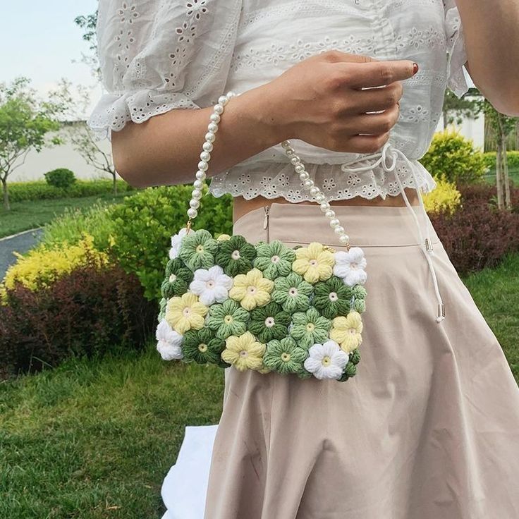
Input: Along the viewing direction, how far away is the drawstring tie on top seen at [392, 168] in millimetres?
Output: 986 millimetres
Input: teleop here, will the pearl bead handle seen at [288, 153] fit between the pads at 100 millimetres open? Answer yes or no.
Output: no
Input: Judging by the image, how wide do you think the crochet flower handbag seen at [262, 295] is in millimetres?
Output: 220 millimetres
